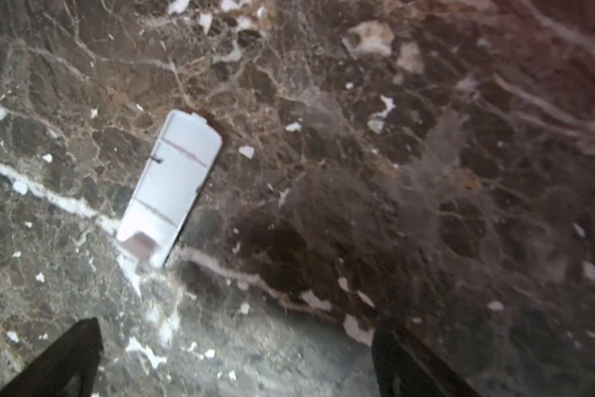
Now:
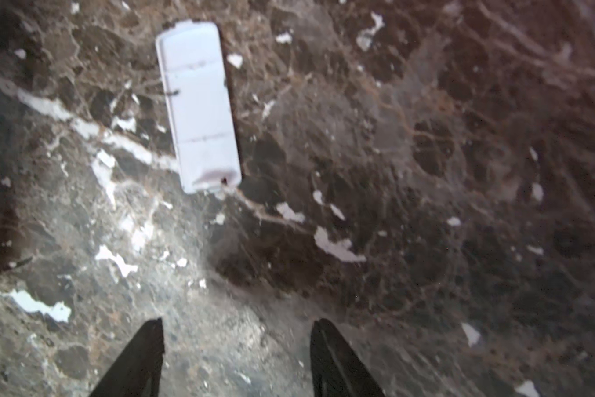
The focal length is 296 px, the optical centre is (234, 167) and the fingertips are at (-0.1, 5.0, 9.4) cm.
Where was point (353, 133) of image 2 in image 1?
[374, 217]
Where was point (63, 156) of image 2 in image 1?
[90, 251]
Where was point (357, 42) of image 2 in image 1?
[369, 125]
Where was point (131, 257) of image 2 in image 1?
[160, 348]
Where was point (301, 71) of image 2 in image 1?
[314, 158]
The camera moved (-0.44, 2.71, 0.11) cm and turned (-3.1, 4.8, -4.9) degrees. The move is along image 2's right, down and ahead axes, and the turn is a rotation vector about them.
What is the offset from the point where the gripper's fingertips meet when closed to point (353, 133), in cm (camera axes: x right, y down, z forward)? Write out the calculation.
Same point in image 1: (374, 217)
Lens distortion: small
Without the rotation = (374, 217) rotated by (3.1, -4.8, 4.9) degrees = (340, 209)
Disparity in y = 209 - 133 = 76 px
Pixels from centre = 209 - 167 = 42 px
Depth = (focal length * move down - pixels from centre * move ahead) / disparity = (296 * 2.71 - 42 * 0.11) / 76 = (802.16 - 4.62) / 76 = 797.54 / 76 = 10.5 cm
Right of the camera = (x - centre x) * depth / focal length = (353 - 234) * 10.5 / 296 = 4.2 cm
Down from the camera = (y - centre y) * depth / focal length = (133 - 167) * 10.5 / 296 = -1.2 cm
From the fingertips = (right, down, depth) - fingertips = (4.2, -1.2, 10.5) - (-0.1, 5.0, 9.4) = (4.3, -6.2, 1.1) cm
Is that point where the fingertips would close? no
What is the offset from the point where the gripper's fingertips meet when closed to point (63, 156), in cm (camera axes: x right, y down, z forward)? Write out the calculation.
Same point in image 1: (90, 251)
Lens distortion: small, but non-square pixels can throw off triangulation
Depth by eye ≈ 13.0 cm
Right of the camera = (x - centre x) * depth / focal length = (63 - 234) * 13.0 / 296 = -7.5 cm
Down from the camera = (y - centre y) * depth / focal length = (156 - 167) * 13.0 / 296 = -0.5 cm
From the fingertips = (right, down, depth) - fingertips = (-7.5, -0.5, 13.0) - (-0.1, 5.0, 9.4) = (-7.4, -5.5, 3.6) cm
Is that point where the fingertips would close? no
